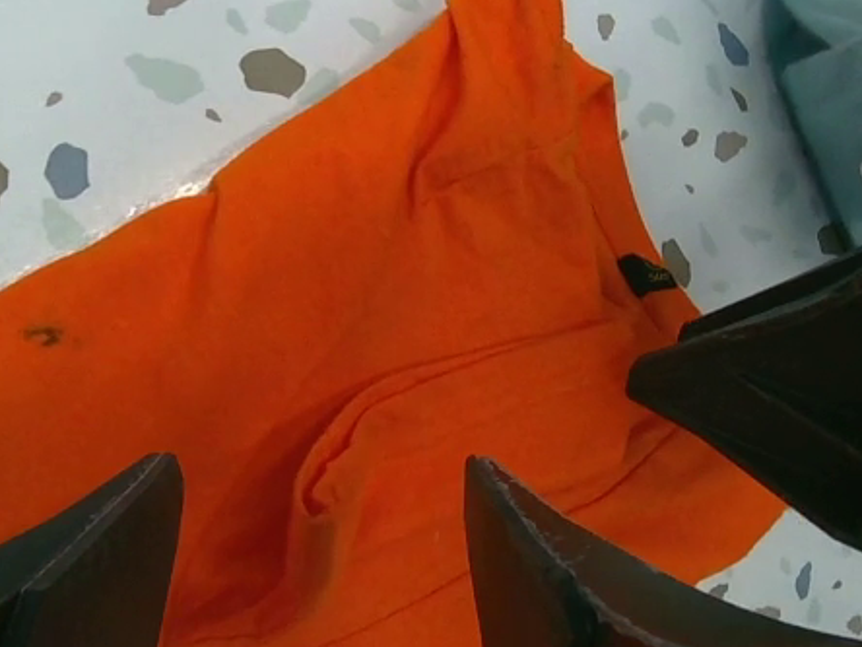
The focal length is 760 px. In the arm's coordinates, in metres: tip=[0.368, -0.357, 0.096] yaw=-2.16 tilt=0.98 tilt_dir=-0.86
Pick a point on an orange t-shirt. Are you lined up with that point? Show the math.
Orange t-shirt: at (391, 298)
Spot straight below the gripper: (237, 451)
Error right in the image: about 0.047 m
Error up in the image: about 0.046 m
Image right, in the arm's axes = (cos(yaw), sin(yaw)) = (cos(-2.16), sin(-2.16)) = (-0.556, -0.831)
Image up, in the arm's axes = (-sin(yaw), cos(yaw)) = (0.831, -0.556)
Move = error right * image right + error up * image up = 0.047 * (-0.556, -0.831) + 0.046 * (0.831, -0.556) = (0.012, -0.065) m
Goal = tip + move = (0.368, -0.357) + (0.012, -0.065) = (0.380, -0.422) m
Distance to move = sqrt(0.012^2 + (-0.065)^2) = 0.066 m
Lined up (within 0.02 m)? 0.066 >= 0.02, so no
